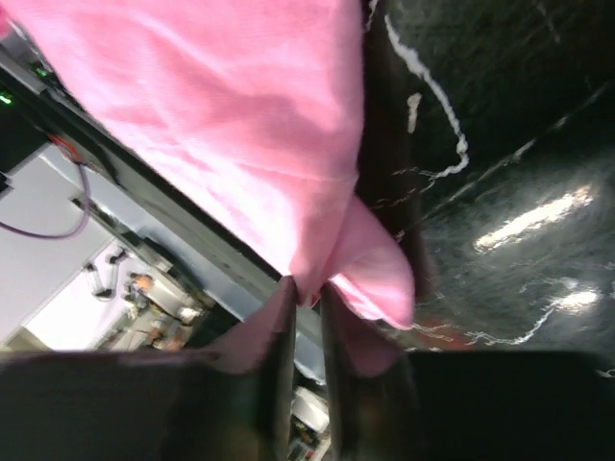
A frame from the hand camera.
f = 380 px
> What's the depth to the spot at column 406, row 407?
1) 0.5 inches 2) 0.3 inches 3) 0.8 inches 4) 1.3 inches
4
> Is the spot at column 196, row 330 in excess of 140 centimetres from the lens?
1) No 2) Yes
1
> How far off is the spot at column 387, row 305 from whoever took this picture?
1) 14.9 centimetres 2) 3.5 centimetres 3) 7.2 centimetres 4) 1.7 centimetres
1
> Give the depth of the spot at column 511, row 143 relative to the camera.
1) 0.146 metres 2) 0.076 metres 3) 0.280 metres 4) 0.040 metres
2
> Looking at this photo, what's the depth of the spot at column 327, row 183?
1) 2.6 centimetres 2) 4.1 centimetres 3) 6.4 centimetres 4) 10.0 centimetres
4
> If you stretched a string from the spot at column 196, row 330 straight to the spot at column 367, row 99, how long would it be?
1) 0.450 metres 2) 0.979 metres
2
